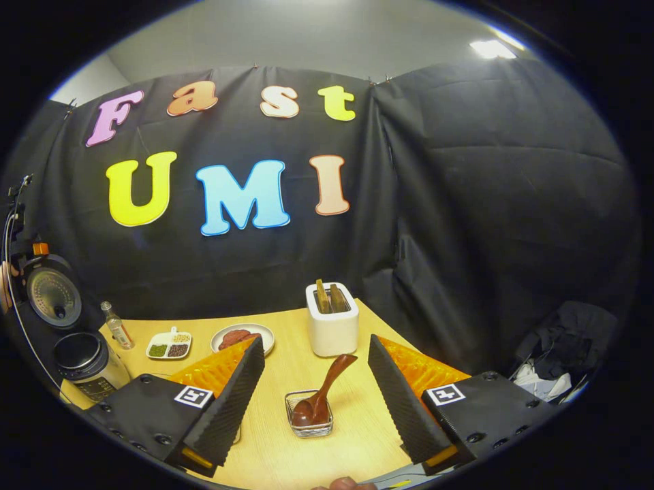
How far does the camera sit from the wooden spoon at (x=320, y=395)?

around 29.3 cm

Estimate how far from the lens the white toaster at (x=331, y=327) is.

around 50.6 cm

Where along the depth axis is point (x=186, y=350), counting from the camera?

around 50.0 cm

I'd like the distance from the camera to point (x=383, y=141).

around 104.0 cm

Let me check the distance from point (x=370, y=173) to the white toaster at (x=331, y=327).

around 85.8 cm

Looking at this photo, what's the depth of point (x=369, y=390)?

around 39.2 cm

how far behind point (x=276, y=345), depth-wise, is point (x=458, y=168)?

around 15.5 cm

